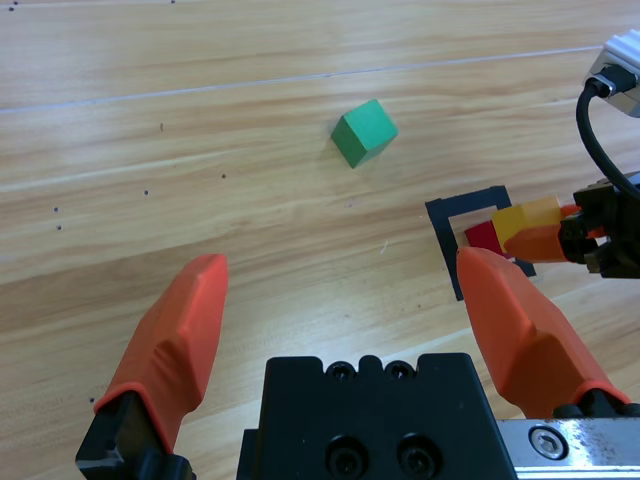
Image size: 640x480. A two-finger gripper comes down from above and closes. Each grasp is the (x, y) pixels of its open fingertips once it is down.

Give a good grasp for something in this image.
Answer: [[327, 131], [390, 144]]

